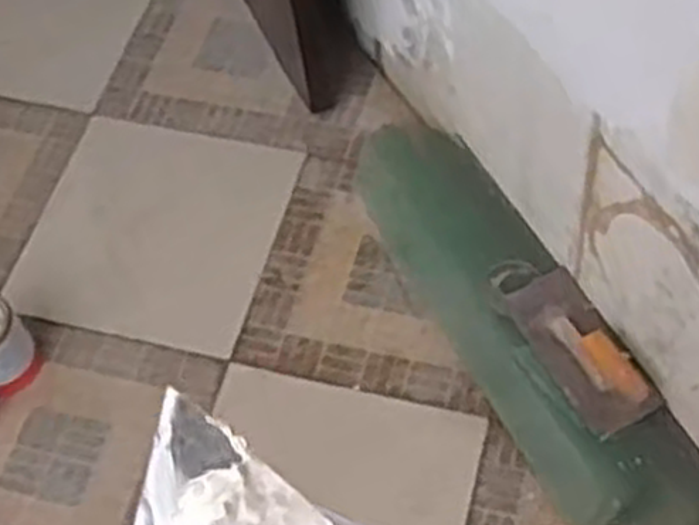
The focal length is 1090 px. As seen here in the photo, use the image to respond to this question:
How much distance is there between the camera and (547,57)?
1.263m

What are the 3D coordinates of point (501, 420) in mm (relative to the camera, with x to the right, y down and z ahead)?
(217, 226, 1553)

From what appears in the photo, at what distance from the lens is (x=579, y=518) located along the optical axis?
1459 millimetres

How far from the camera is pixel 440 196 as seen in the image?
1.701 metres

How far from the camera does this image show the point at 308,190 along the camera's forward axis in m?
1.779

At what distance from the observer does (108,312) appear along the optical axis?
1.706 metres

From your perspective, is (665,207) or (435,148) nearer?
(665,207)

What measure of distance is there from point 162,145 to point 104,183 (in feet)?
0.375

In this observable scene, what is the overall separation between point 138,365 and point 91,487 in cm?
19.4

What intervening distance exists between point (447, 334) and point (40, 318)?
2.054 feet

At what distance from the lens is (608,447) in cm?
142.2

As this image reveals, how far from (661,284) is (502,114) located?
37.1 cm

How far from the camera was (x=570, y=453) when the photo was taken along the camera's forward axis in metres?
1.444

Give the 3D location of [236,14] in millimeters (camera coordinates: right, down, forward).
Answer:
(-207, -451, 1986)

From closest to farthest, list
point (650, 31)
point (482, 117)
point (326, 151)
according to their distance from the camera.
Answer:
point (650, 31) < point (482, 117) < point (326, 151)

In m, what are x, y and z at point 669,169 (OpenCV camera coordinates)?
(0.340, -0.099, 1.143)

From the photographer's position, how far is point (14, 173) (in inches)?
72.34

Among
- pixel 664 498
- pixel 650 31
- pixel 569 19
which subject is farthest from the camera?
pixel 664 498

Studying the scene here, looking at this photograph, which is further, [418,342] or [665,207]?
[418,342]

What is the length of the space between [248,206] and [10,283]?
1.279 ft

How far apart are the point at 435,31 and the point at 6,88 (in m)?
0.817

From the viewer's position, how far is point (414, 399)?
1589 mm

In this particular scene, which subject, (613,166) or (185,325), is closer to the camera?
(613,166)
